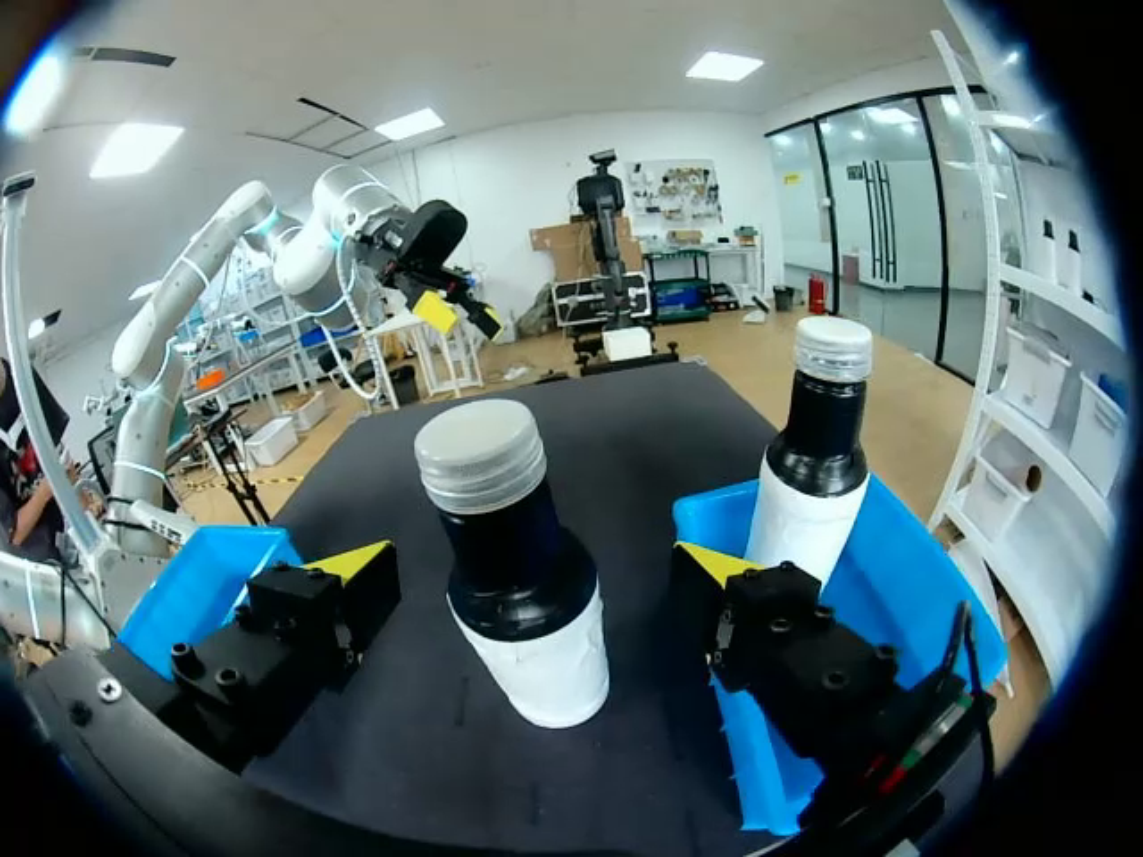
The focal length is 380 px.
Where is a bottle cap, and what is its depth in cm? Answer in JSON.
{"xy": [483, 463], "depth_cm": 10.3}
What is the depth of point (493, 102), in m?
2.622
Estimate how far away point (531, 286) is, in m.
4.061
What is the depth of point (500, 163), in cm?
344.8
